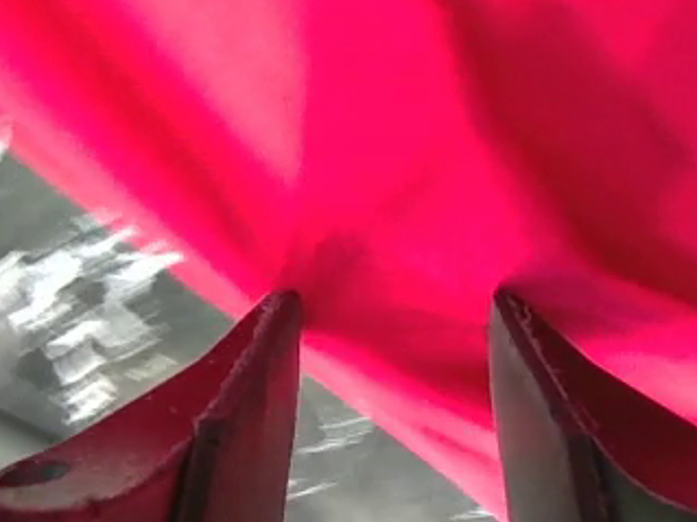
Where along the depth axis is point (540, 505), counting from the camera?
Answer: 9.4 centimeters
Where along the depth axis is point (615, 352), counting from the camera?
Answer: 14.6 centimeters
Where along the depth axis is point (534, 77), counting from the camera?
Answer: 11.6 centimeters
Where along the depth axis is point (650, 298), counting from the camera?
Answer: 13.2 centimeters
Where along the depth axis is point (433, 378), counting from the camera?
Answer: 17.1 centimeters
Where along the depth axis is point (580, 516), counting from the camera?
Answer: 7.4 centimeters
